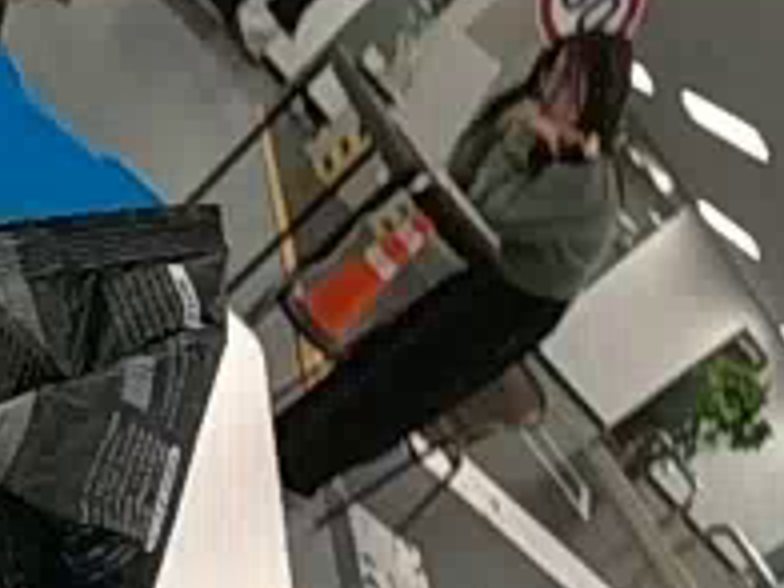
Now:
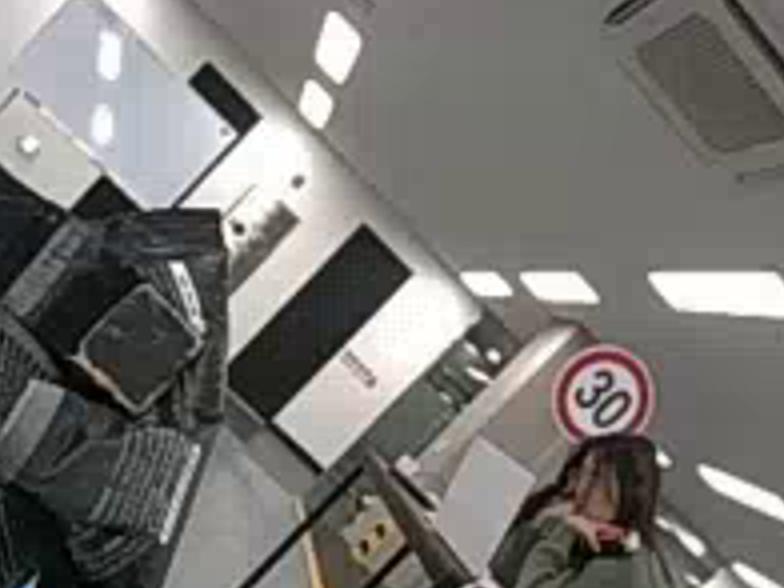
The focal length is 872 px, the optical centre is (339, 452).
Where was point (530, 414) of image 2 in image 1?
[512, 14]
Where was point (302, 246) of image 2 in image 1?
out of view
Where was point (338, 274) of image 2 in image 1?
out of view
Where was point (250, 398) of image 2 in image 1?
out of view
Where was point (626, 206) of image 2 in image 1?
out of view
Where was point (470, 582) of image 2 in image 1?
[424, 172]
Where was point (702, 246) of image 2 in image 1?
out of view
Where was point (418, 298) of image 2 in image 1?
out of view
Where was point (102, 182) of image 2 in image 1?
out of view
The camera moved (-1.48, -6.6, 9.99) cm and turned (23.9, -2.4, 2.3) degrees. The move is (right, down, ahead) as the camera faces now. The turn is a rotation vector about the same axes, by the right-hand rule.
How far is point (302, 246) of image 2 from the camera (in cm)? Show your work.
Same point in image 1: out of view, so can't triangulate
Depth by eye ≈ 712.9 cm
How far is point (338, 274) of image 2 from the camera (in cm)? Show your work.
Same point in image 1: out of view, so can't triangulate
Depth by eye ≈ 718.4 cm
